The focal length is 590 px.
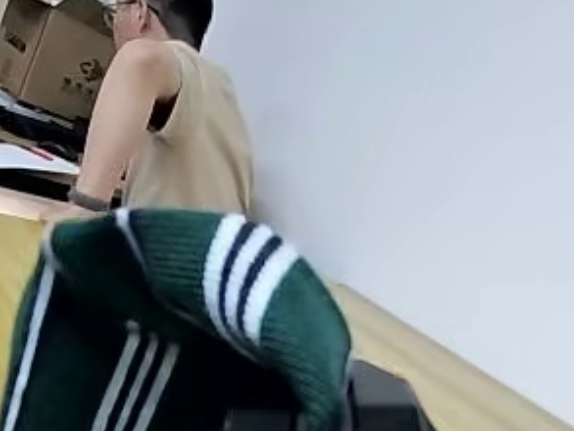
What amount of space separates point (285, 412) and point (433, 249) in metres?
0.891

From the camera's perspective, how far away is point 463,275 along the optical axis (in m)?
0.880

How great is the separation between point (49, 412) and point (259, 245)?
0.056 meters

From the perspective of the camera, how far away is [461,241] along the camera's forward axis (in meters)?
0.894

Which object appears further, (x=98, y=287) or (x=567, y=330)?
(x=567, y=330)

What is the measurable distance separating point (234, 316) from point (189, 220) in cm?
1.7

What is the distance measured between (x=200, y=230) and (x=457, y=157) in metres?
0.887

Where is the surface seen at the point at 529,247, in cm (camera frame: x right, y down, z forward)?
(33.4, 4.3, 80.0)

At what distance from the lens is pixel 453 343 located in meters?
0.877

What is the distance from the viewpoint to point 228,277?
8.2 cm

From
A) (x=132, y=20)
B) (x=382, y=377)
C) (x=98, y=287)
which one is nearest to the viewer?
(x=382, y=377)

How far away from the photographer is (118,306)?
10.2 centimetres

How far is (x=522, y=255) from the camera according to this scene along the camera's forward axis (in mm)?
809

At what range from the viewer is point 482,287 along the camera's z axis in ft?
2.791

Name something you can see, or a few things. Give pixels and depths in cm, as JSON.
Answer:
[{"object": "cloth", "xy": [136, 381], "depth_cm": 10.4}]

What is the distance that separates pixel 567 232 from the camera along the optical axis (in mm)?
761

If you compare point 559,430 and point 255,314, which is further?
point 559,430

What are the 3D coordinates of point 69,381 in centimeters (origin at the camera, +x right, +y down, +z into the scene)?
(-3.9, 3.0, 10.7)
